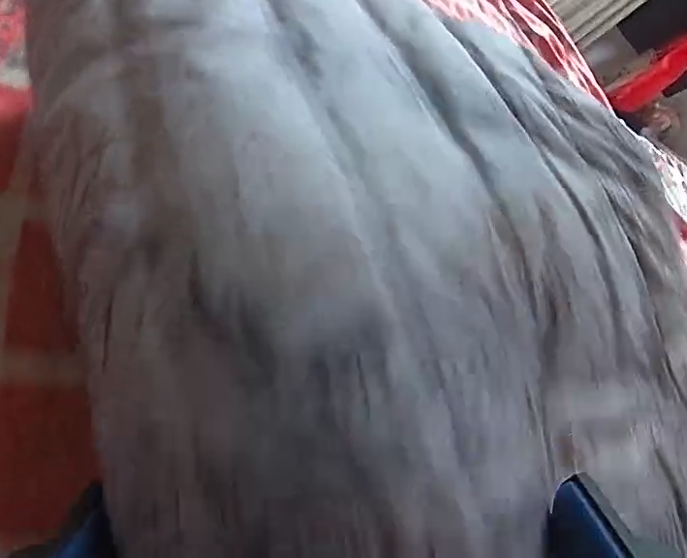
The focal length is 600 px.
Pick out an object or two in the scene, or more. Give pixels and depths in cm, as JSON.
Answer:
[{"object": "grey garment", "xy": [340, 263], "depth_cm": 10.3}]

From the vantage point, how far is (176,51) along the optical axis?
117 mm

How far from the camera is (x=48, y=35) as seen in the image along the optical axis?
0.13 meters

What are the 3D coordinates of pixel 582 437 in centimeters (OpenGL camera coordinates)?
(5.3, -3.4, -12.1)

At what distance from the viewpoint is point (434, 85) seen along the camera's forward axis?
0.503 feet

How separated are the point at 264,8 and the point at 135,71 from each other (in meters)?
0.04

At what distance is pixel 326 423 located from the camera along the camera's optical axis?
92 mm

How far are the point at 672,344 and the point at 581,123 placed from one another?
85 mm

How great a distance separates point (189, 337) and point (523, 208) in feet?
0.28

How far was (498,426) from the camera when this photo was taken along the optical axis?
0.10 metres

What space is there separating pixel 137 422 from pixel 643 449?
0.12 meters

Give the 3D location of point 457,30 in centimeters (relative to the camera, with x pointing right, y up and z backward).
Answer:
(4.0, 8.7, -19.3)

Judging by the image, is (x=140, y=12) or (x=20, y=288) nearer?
(x=140, y=12)

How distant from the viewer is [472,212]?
12.8cm

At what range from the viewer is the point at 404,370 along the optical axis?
99mm

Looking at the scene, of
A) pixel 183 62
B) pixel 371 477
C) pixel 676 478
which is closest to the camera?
pixel 371 477

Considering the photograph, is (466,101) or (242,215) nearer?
(242,215)

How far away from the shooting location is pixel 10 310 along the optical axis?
0.487ft
